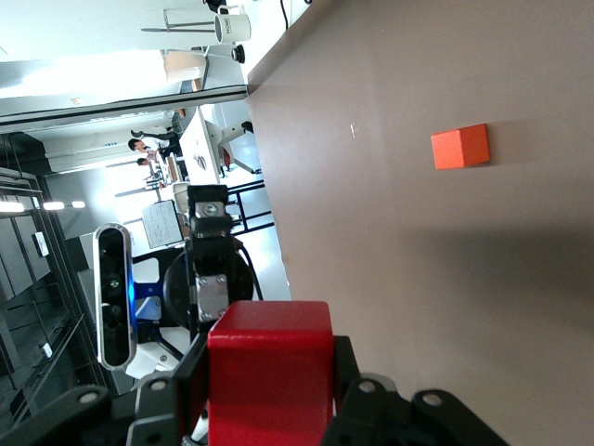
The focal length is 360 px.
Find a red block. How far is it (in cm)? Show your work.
Pixel: (458, 148)
Edges: (457, 129), (464, 166)
Apparent size = √((464 − 457)² + (166 − 129)²) = 38 px
Physical size ≈ 4.8 cm
Distance from the camera = focal length × physical size / apparent size = 360 × 4.8 / 38 = 45.5 cm
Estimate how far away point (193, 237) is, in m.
0.243
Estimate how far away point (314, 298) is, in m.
1.251
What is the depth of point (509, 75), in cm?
42.9
